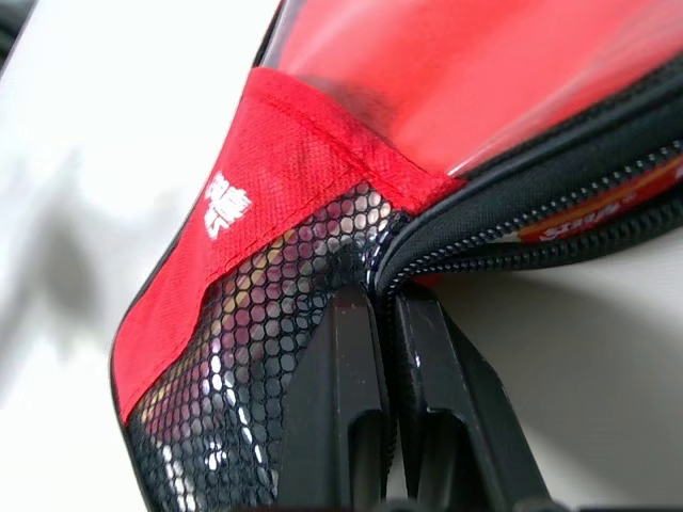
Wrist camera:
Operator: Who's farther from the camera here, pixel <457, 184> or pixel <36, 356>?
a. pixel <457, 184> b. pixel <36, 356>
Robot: b. pixel <36, 356>
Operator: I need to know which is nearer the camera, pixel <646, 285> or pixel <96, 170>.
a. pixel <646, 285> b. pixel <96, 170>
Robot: a. pixel <646, 285>
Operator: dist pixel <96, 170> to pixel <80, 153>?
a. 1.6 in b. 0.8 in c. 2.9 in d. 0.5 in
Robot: a. 1.6 in
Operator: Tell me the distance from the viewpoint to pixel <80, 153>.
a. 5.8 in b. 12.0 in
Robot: b. 12.0 in
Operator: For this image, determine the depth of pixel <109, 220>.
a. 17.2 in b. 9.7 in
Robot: b. 9.7 in
